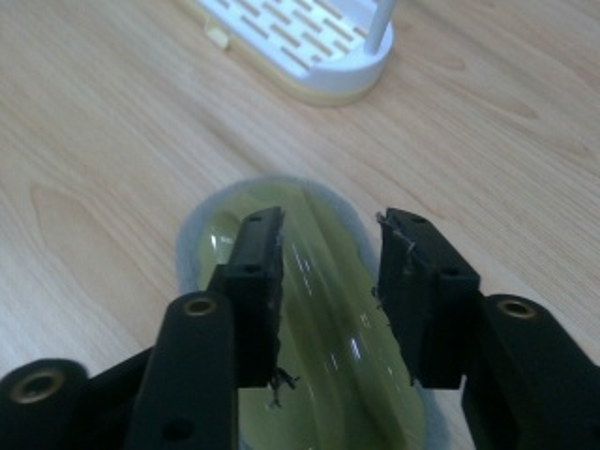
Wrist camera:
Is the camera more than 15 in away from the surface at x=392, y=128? No
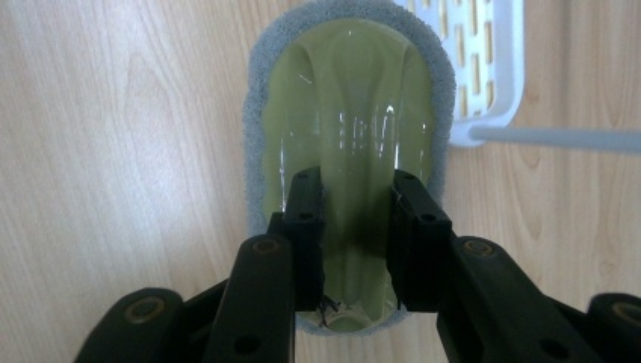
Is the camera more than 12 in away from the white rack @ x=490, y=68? No
